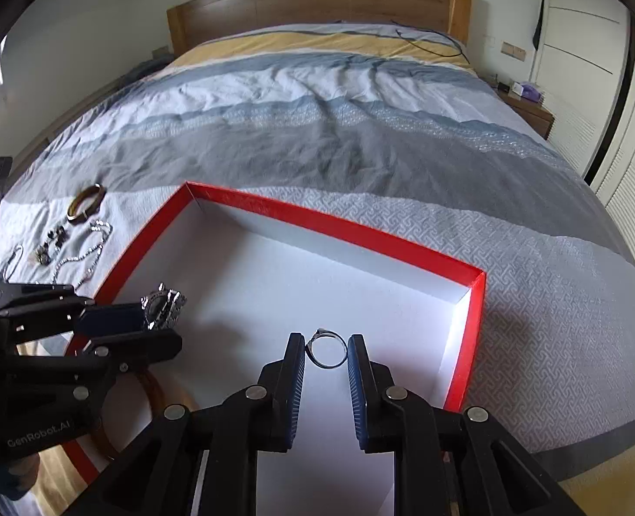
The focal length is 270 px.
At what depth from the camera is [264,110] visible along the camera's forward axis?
369 millimetres

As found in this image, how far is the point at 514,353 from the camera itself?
120mm

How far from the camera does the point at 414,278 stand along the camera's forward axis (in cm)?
14.6

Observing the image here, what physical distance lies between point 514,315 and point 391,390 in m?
0.117

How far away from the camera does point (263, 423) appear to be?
6.7cm

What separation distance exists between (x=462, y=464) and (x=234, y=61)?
1212mm

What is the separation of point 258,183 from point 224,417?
0.662 feet

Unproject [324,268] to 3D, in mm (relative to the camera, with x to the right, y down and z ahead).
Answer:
(4, 7, 168)

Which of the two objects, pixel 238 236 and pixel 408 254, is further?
pixel 238 236

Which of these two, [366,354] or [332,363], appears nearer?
[366,354]

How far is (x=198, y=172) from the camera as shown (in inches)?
10.13

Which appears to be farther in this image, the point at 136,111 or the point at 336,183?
the point at 136,111

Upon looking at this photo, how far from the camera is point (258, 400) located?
0.237 feet

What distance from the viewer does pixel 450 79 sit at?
0.594 metres

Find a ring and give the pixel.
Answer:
(327, 349)

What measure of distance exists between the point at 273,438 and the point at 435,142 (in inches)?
12.84

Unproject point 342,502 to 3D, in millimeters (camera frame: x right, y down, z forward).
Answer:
(11, 117, 88)

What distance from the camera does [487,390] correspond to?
4.38 inches
